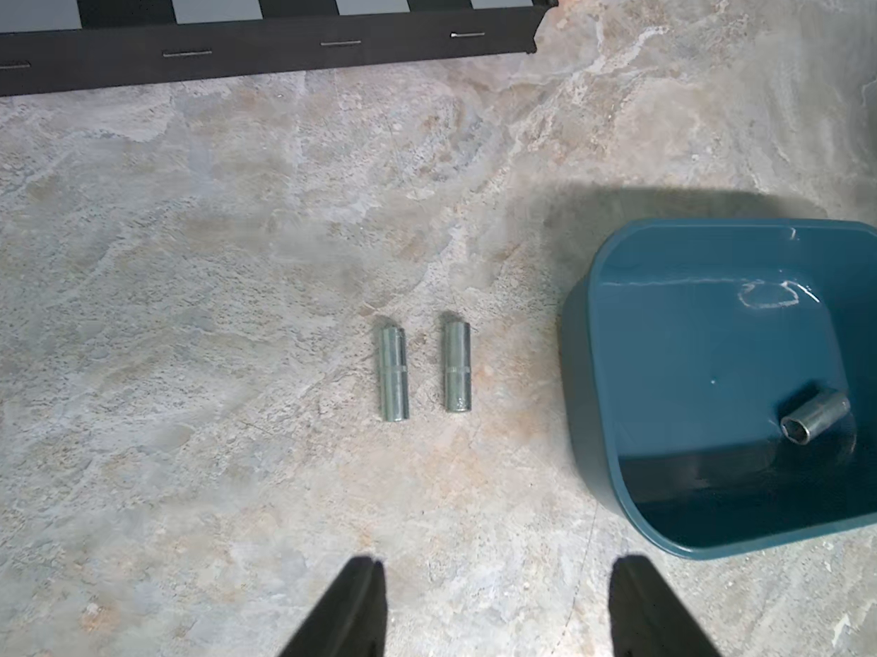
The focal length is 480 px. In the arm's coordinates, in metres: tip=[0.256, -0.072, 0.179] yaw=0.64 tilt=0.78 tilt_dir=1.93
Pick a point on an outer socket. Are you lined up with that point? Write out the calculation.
Outer socket: at (391, 336)
Going straight down, the gripper lands at: (413, 499)
Error right in the picture ≈ -0.017 m
Error up in the picture ≈ 0.080 m
Picture right, in the arm's axes = (cos(yaw), sin(yaw)) = (cos(0.64), sin(0.64)) = (0.802, 0.597)
Picture up, in the arm's axes = (-sin(yaw), cos(yaw)) = (-0.597, 0.802)
Move = error right · picture right + error up · picture up = -0.017 · (0.802, 0.597) + 0.080 · (-0.597, 0.802) = (-0.061, 0.054) m
New position = tip + move = (0.256, -0.072) + (-0.061, 0.054) = (0.195, -0.018) m
Length of the move = √((-0.061)² + 0.054²) = 0.081 m
Lined up (within 0.02 m)? 0.081 ≥ 0.02, so no
